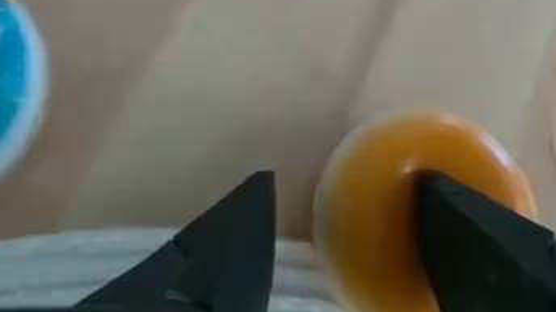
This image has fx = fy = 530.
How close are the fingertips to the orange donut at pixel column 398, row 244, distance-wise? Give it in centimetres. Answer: 1.2cm
